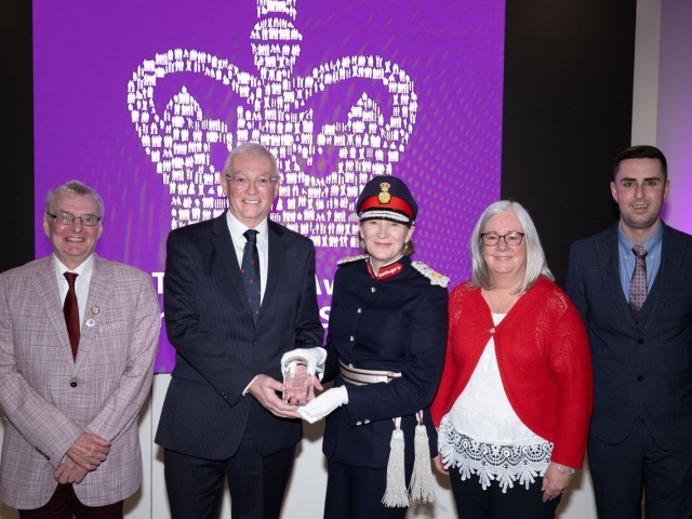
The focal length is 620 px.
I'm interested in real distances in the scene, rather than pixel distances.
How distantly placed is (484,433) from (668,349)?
0.89 m

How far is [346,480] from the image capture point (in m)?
2.27

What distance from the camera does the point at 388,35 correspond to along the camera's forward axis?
3556 mm

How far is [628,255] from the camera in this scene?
8.69 ft

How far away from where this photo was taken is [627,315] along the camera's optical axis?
8.35ft

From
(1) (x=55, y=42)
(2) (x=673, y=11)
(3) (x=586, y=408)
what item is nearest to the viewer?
(3) (x=586, y=408)

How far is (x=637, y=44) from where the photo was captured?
376 centimetres

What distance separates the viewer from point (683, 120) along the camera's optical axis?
14.0ft

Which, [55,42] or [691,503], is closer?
[691,503]

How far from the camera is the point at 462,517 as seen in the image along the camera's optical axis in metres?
2.40

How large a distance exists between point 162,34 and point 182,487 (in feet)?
7.92

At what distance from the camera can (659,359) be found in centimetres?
252

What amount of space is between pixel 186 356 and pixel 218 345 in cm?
14

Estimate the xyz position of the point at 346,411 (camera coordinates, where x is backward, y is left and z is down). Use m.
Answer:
(-2.29, 0.00, 0.56)

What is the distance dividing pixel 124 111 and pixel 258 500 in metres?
2.23

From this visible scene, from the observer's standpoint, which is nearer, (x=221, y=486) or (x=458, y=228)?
(x=221, y=486)

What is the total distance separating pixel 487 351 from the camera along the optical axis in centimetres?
229

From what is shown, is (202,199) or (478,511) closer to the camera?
(478,511)

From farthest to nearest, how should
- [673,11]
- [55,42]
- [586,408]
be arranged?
[673,11] → [55,42] → [586,408]

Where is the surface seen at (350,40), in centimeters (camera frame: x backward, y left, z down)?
(-354, -3, -124)

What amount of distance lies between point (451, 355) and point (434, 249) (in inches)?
51.6

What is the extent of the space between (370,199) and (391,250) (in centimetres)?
21

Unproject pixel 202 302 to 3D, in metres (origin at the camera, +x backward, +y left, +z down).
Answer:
(-2.31, 0.53, 0.16)
